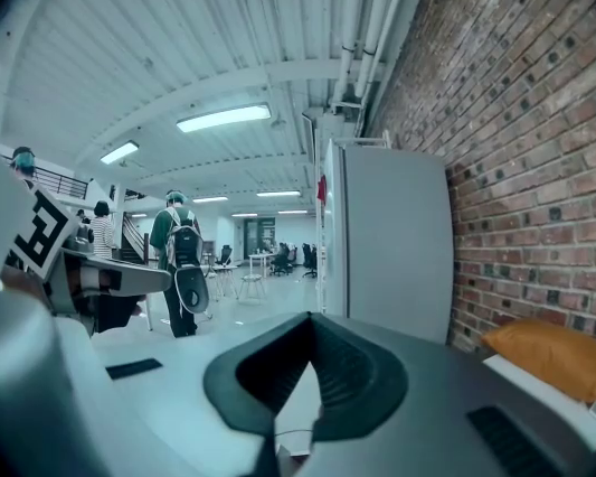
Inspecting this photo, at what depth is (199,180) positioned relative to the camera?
3.869m

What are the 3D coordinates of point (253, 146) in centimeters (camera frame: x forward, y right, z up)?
(286.6, -86.7, 172.0)

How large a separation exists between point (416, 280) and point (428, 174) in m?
0.464

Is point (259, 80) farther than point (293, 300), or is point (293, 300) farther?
point (293, 300)

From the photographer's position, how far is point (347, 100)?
4.595 feet

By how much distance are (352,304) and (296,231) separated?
359.8 centimetres

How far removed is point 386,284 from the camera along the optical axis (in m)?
0.578

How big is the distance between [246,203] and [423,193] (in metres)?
4.139

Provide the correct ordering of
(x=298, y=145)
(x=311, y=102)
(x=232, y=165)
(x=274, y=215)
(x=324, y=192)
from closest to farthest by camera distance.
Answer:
(x=324, y=192) < (x=311, y=102) < (x=298, y=145) < (x=232, y=165) < (x=274, y=215)

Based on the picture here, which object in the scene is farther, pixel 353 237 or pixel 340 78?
pixel 340 78

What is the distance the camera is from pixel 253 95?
5.516ft

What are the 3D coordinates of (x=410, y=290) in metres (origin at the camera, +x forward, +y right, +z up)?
(0.569, 0.443, -0.213)

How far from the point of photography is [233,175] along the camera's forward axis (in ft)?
12.215

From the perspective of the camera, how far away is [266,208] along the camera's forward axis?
423.7cm

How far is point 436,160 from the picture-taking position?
22.64 inches

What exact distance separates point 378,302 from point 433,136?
0.943m

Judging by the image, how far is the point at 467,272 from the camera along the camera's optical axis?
520 mm

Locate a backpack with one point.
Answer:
(182, 255)
